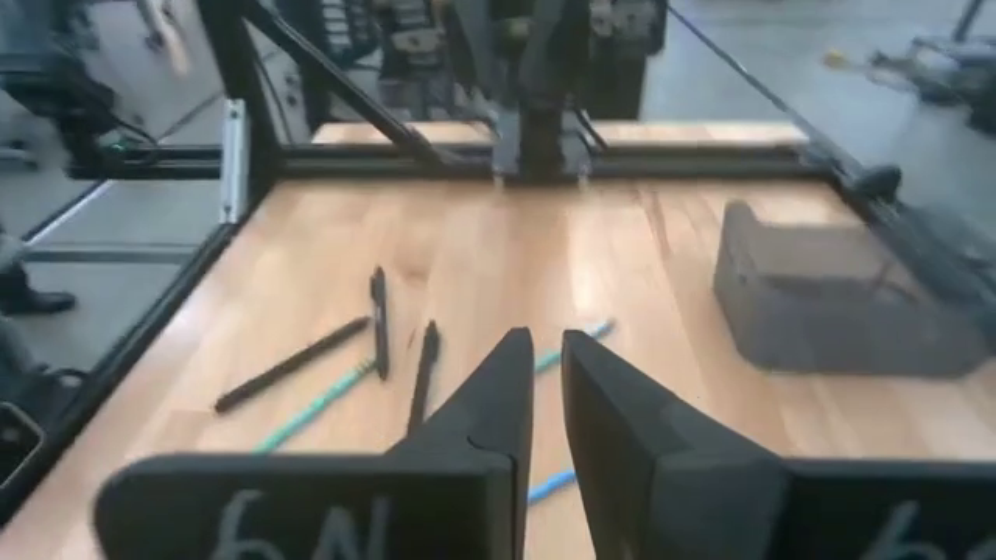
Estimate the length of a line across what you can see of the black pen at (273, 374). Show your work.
Real size ≈ 13.8 cm
Opposite edges: (215, 409), (368, 317)
Apparent size = √((368 - 215)² + (409 - 317)²) = 179 px
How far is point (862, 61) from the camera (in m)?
3.856
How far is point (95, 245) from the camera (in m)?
2.048
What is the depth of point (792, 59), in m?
3.991
